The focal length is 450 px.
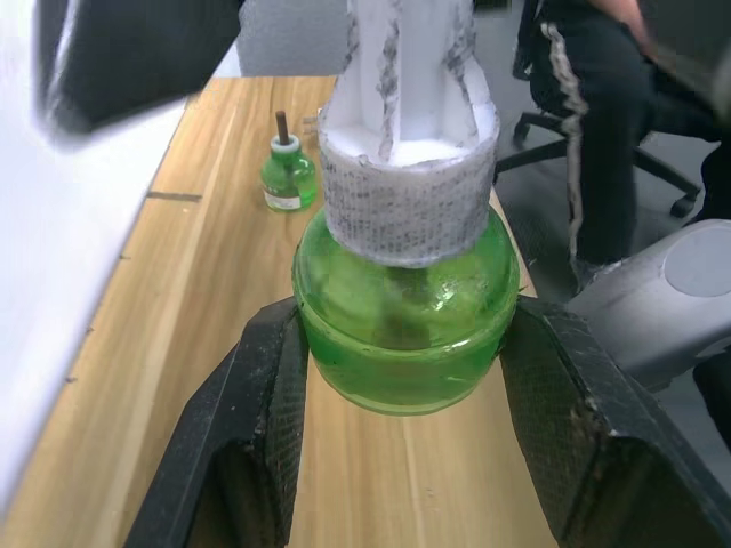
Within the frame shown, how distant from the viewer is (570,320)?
2.96 inches

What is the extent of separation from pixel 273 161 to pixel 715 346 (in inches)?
13.57

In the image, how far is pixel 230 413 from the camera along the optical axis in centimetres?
6.2

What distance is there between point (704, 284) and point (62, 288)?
418 millimetres

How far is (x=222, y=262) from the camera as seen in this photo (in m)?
0.32

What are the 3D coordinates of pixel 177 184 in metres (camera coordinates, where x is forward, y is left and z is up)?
(0.376, 0.158, 0.074)

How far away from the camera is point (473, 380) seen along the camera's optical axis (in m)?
0.09

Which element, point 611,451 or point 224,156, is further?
point 224,156

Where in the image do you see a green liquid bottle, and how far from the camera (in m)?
[399,324], 0.074 m

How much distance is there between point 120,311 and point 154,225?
0.08m

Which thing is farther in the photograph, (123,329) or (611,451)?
(123,329)

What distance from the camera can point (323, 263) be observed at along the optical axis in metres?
0.08

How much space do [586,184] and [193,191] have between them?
0.80 meters

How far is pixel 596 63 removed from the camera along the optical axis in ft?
2.81

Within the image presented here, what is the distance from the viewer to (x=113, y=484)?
21.4cm

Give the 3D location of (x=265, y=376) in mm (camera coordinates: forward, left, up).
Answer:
(67, 15, -15)

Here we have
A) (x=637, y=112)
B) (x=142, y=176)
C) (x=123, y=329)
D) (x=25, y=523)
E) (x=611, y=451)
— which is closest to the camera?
(x=611, y=451)

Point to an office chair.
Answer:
(546, 155)

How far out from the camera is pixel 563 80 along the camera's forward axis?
2.878 ft
